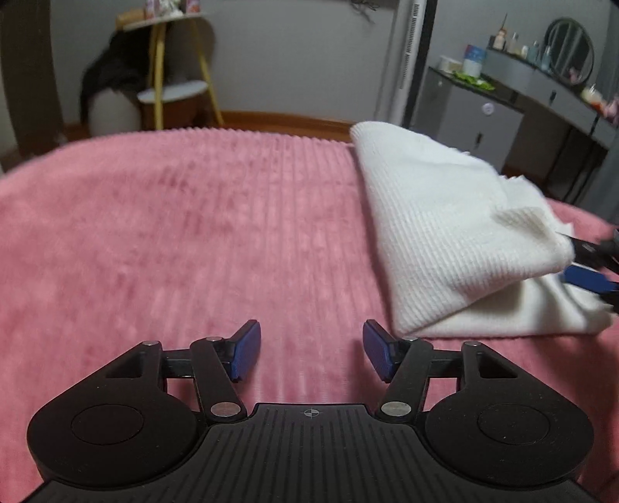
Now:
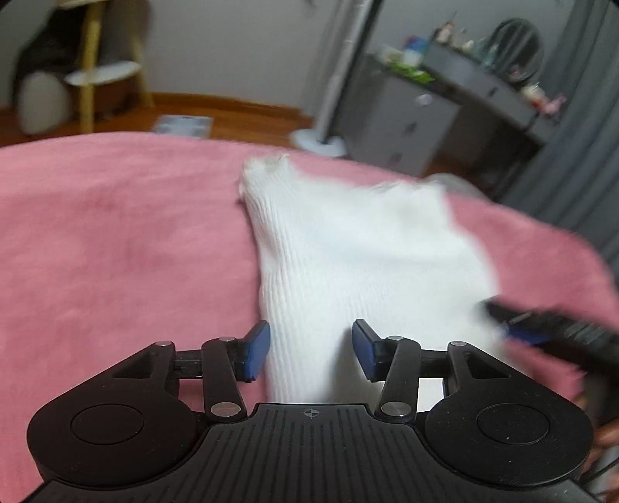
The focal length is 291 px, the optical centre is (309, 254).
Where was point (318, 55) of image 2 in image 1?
[382, 70]
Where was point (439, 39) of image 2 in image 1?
[495, 46]
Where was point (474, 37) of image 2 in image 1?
[527, 42]
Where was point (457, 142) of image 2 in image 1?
[525, 155]
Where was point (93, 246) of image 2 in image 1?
[155, 215]
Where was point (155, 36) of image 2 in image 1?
[220, 57]
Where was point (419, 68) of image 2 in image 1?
[479, 77]
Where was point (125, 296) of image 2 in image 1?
[180, 256]
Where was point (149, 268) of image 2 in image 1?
[207, 233]
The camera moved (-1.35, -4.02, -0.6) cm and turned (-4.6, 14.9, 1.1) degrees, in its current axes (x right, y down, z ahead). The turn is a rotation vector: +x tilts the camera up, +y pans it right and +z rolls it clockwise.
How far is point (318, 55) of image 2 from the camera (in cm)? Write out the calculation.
Same point in image 1: (382, 70)
Lens distortion: too large to triangulate
Estimated depth ≈ 129.6 cm
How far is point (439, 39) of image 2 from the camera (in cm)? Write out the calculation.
Same point in image 1: (495, 46)
Lens distortion: too large to triangulate
Estimated depth ≈ 106.9 cm
